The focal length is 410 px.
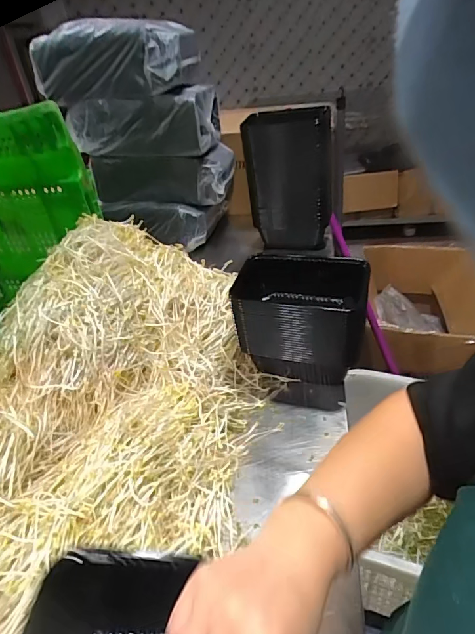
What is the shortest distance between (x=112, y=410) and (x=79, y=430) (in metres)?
0.047

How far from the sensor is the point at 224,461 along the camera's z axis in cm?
52.5

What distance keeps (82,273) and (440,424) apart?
0.477 m

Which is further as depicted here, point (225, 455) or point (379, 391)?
point (379, 391)

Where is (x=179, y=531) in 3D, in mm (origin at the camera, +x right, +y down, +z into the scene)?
(-63, 233, 449)

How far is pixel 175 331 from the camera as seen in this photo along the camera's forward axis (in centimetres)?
61.3

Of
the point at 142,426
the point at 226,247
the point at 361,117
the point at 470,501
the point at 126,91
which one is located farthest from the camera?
the point at 361,117

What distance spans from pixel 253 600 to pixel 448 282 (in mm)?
1781

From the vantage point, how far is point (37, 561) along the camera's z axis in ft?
1.321

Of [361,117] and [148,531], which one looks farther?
[361,117]

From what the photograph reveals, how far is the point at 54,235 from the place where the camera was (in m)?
0.823

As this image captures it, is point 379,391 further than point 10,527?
Yes

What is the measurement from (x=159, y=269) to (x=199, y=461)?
0.315 metres

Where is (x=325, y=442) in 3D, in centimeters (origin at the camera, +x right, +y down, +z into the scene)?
(11.7, 16.6, 54.6)

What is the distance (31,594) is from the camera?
388 millimetres

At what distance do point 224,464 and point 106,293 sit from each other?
0.932 feet

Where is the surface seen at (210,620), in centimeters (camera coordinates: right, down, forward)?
(-1.4, 15.7, 21.4)

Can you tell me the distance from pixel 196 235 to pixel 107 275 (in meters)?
0.478

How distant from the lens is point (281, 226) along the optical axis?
38.74 inches

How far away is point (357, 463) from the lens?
31.6 centimetres

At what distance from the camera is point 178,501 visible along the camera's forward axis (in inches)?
18.68

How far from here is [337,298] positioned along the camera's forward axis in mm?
622

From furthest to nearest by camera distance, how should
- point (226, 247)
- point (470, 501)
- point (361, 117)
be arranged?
point (361, 117) → point (226, 247) → point (470, 501)
